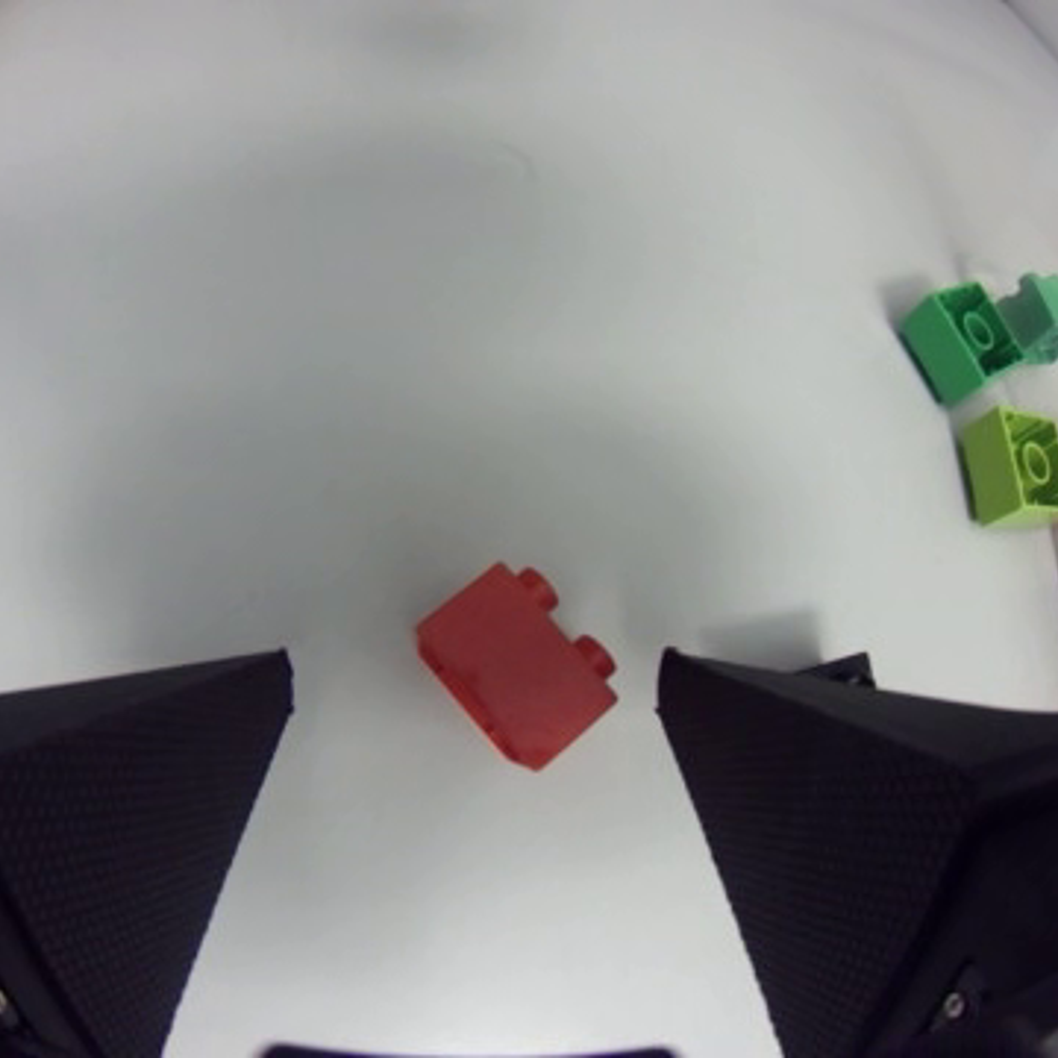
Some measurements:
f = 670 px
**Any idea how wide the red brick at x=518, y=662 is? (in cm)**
I'd say 2.1 cm.

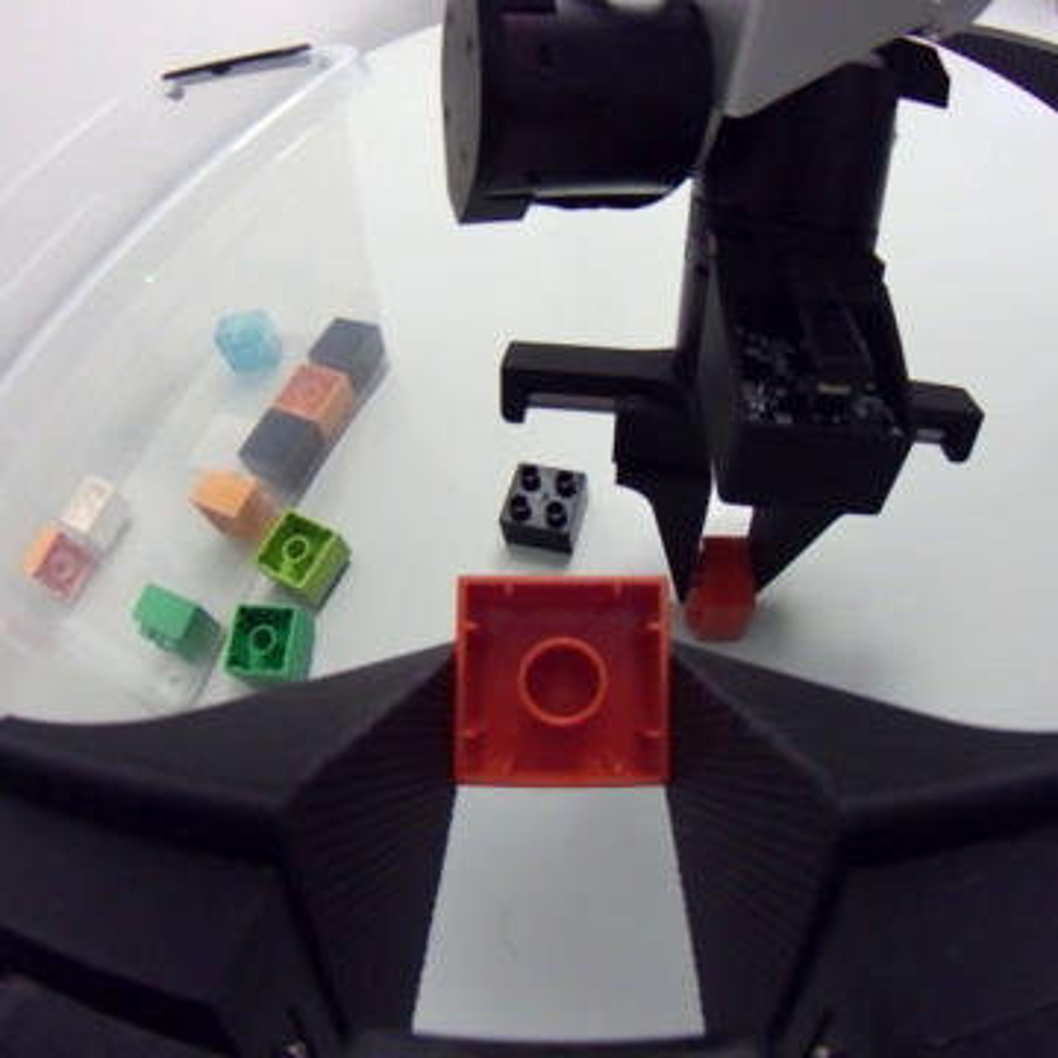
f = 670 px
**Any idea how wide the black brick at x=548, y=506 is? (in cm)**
I'd say 3.3 cm.

